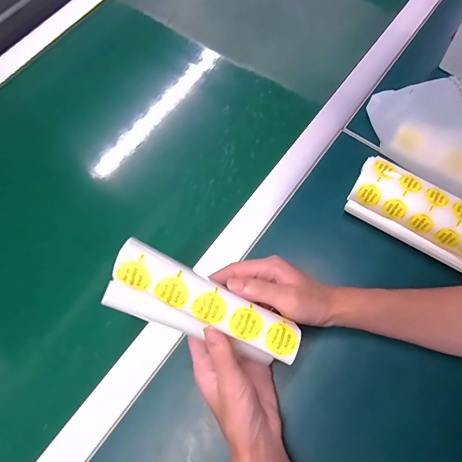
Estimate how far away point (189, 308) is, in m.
0.29
